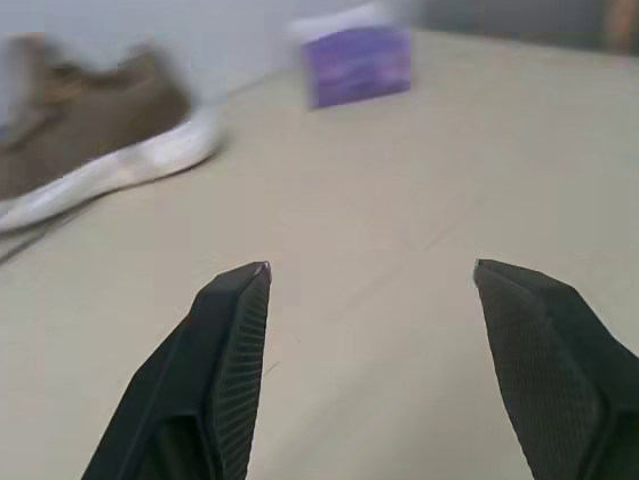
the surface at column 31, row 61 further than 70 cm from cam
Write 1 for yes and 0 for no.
0
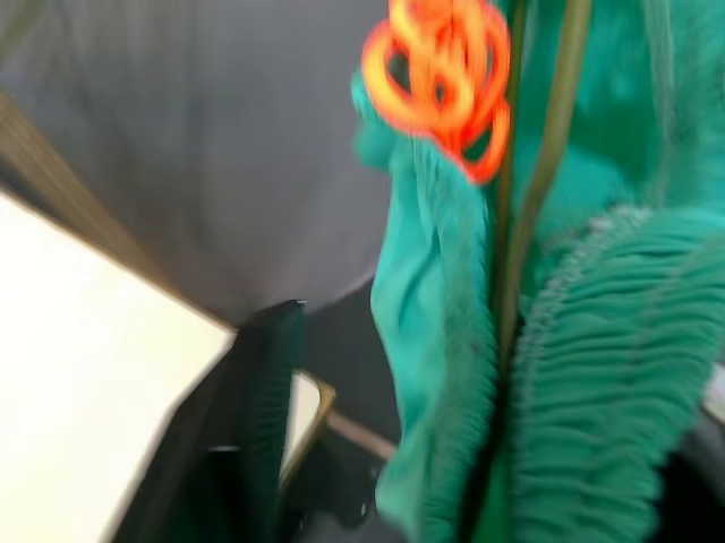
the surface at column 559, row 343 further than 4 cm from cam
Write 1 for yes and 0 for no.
1
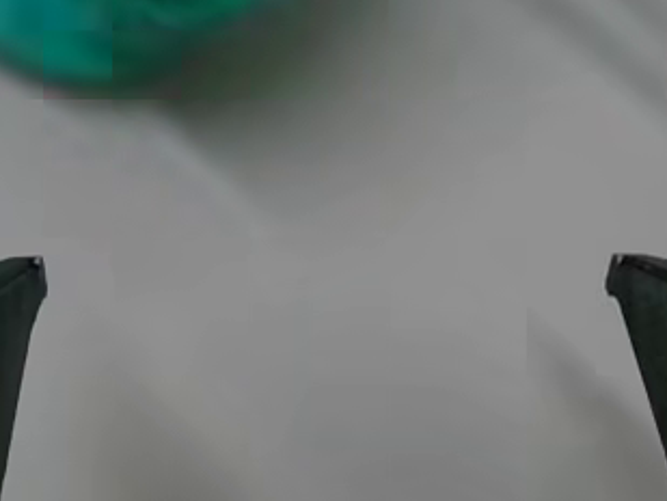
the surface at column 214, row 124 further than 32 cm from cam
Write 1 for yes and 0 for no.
0
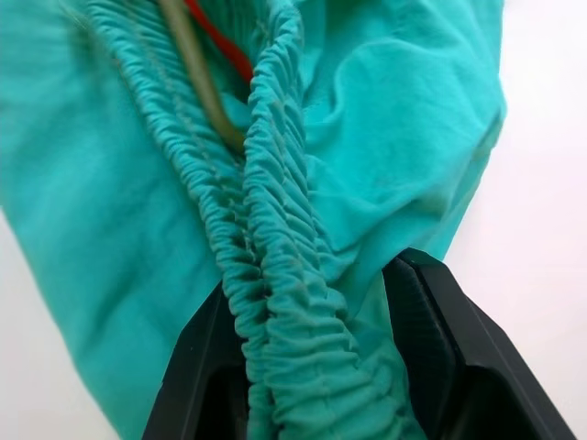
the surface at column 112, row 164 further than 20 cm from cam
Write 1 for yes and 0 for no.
0
